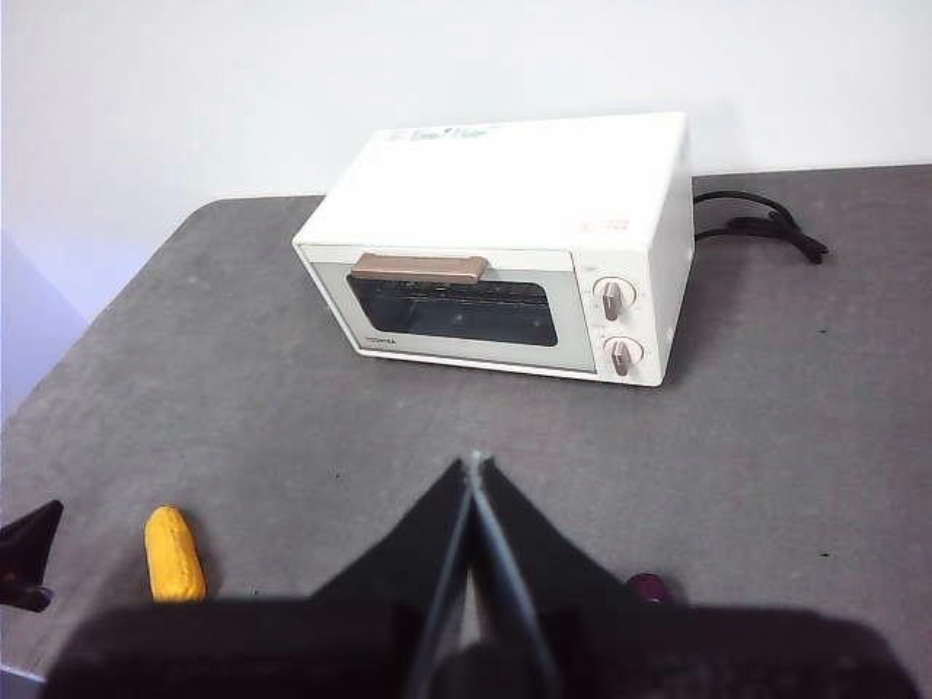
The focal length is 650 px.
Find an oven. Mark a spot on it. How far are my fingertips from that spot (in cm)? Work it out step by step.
Where the fingertips would meet: at (477, 473), depth ≈ 13.4 cm
Oven: at (503, 248), depth ≈ 57.2 cm
Ahead = object depth - fingertip depth = 57.2 - 13.4 = 43.8 cm
Right of the fingertips ≈ 2.2 cm
Down from the fingertips ≈ -11.2 cm
Straight-line distance = √(ahead² + right² + down²) = √(43.8² + 2.2² + (-11.2)²) = 45.3 cm
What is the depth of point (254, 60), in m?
0.956
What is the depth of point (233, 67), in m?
0.978
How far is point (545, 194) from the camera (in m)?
0.606
